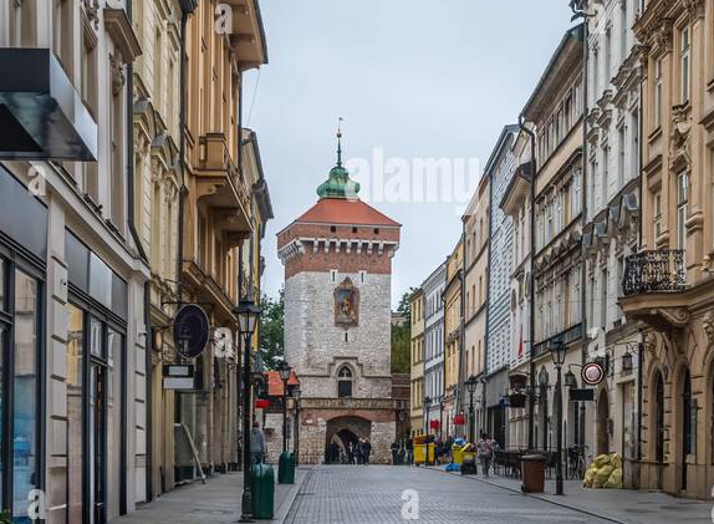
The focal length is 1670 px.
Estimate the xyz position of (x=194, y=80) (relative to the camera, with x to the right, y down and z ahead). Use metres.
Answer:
(-4.04, -4.53, 41.72)

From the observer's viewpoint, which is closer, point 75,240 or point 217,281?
point 75,240

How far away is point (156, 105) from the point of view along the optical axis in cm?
3211

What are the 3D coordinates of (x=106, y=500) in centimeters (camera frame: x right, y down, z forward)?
(-359, 342, 2410)

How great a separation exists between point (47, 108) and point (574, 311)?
43310mm

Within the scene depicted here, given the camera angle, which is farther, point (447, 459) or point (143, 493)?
point (447, 459)

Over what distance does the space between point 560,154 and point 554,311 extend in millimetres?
5525

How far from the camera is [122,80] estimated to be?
26.6 metres

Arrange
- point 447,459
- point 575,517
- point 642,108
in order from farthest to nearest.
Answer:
1. point 447,459
2. point 642,108
3. point 575,517

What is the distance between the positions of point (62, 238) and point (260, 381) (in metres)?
31.9

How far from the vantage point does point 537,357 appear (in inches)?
2367

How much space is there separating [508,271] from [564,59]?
2035 cm

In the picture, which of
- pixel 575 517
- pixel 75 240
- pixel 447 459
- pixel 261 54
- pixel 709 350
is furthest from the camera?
pixel 447 459

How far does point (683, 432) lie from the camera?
36337 millimetres

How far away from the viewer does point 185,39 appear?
38398 millimetres

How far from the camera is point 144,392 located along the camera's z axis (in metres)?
30.3

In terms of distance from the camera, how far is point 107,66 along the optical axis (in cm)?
2485

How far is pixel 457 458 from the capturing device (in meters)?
64.6

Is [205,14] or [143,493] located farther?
[205,14]

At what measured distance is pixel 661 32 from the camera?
128 feet

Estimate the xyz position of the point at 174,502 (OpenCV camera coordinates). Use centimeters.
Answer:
(-334, 440, 3083)

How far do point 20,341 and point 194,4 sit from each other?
21349mm

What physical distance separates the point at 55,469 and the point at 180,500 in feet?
40.0
